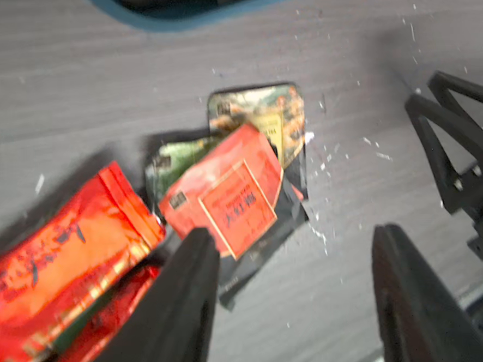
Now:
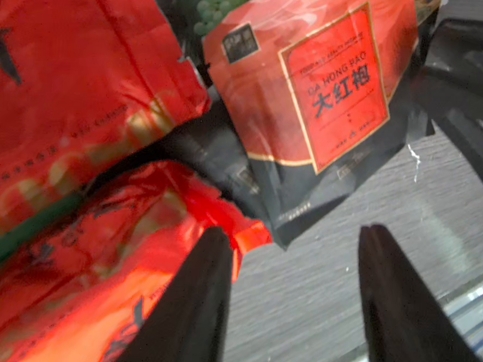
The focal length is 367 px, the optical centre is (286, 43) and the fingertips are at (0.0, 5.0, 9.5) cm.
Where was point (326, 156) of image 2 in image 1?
[239, 247]
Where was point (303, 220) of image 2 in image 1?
[234, 288]
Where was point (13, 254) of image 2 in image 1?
[86, 326]
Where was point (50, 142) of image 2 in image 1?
[99, 266]
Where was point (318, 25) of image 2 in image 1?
[217, 180]
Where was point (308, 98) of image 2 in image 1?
[219, 218]
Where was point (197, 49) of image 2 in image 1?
[158, 209]
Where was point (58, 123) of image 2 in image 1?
[101, 257]
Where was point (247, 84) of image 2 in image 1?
[185, 219]
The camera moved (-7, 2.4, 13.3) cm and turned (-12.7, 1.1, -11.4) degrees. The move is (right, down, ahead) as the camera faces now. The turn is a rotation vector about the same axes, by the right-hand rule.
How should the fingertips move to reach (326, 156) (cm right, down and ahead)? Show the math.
Match in image 1: (239, 247)
Lens distortion: small
Corrected for the turn = (239, 247) rotated by (12.7, -1.1, 11.4) degrees = (208, 139)
Shift in x = 208 - 326 = -118 px
Pixels from centre = 208 - 286 = -78 px
Depth = (focal length · move right - pixels from centre · move ahead) / shift = (367 · (-7) - (-78) · 13.3) / (-118) = (-2569 - (-1037.4)) / (-118) = -1531.6 / (-118) = 13.0 cm
Right of the camera ≈ 1.4 cm
Down from the camera ≈ 3.8 cm
Offset = (right, down, depth) - fingertips = (1.4, 3.8, 13.0) - (0.0, 5.0, 9.5) = (1.4, -1.2, 3.5) cm
Between the fingers? no
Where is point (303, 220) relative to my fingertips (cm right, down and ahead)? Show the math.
Match in image 1: (234, 288)
Lens distortion: small
Corrected for the turn = (234, 288) rotated by (12.7, -1.1, 11.4) degrees = (198, 172)
Shift in x = 198 - 303 = -105 px
Pixels from centre = 198 - 286 = -88 px
Depth = (focal length · move right - pixels from centre · move ahead) / shift = (367 · (-7) - (-88) · 13.3) / (-105) = (-2569 - (-1170.4)) / (-105) = -1398.6 / (-105) = 13.3 cm
Right of the camera ≈ 0.6 cm
Down from the camera ≈ 6.0 cm
Offset = (right, down, depth) - fingertips = (0.6, 6.0, 13.3) - (0.0, 5.0, 9.5) = (0.6, 1.0, 3.8) cm
Between the fingers? no
